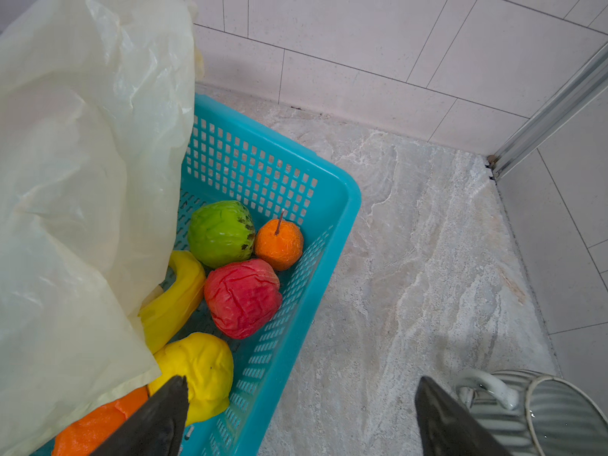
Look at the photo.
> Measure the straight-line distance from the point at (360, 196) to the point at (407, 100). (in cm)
They're about 32cm apart.
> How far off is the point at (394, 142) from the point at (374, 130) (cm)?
About 4cm.
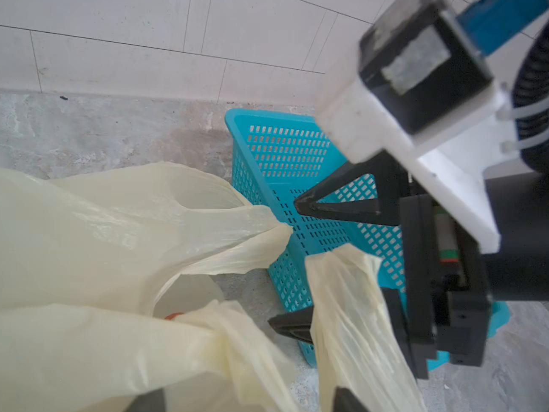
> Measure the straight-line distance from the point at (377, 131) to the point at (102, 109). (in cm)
They're about 49cm apart.
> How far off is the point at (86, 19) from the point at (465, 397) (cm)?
About 76cm.
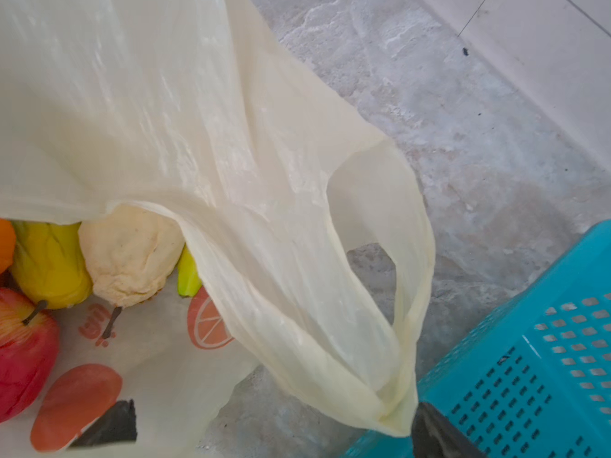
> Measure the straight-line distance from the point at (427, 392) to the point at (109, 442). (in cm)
They're about 14cm apart.
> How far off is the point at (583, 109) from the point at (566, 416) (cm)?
About 32cm.
